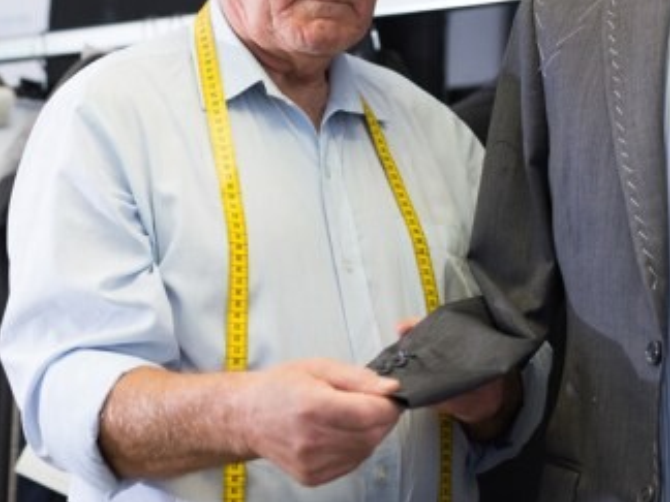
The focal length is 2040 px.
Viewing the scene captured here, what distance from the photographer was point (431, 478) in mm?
2314

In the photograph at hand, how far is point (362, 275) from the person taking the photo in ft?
7.64

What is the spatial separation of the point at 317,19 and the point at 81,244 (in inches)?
14.7

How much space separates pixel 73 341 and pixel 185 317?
132 mm

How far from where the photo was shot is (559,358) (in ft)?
7.85

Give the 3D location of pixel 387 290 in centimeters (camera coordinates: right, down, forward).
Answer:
(6, 4, 234)

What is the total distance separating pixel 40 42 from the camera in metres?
3.42

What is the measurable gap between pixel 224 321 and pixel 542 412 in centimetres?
41

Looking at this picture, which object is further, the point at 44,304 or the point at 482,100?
the point at 482,100

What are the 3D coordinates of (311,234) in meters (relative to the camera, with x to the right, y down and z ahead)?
(-0.03, -0.02, 2.31)

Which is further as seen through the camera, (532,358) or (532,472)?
(532,472)

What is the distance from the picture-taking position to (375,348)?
230 cm

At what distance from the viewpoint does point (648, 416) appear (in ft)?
6.92

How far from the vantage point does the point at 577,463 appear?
219 centimetres

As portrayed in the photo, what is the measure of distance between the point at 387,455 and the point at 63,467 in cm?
35

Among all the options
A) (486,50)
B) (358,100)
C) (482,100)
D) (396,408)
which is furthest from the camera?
(486,50)

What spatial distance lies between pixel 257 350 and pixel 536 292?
1.03 ft

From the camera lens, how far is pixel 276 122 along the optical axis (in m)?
2.38

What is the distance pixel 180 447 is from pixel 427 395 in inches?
10.3

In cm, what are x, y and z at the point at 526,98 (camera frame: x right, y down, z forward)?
(22, -17, 232)

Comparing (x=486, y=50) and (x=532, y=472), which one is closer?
(x=532, y=472)

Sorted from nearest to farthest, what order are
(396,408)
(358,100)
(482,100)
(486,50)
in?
1. (396,408)
2. (358,100)
3. (482,100)
4. (486,50)

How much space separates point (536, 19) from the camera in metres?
2.35
